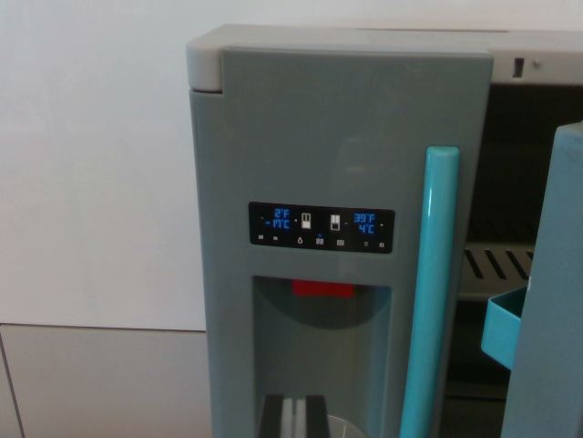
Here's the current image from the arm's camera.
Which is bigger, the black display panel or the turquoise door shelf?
the black display panel

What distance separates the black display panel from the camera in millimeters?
approximately 342 millimeters

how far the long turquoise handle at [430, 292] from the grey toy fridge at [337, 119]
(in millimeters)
approximately 118 millimeters

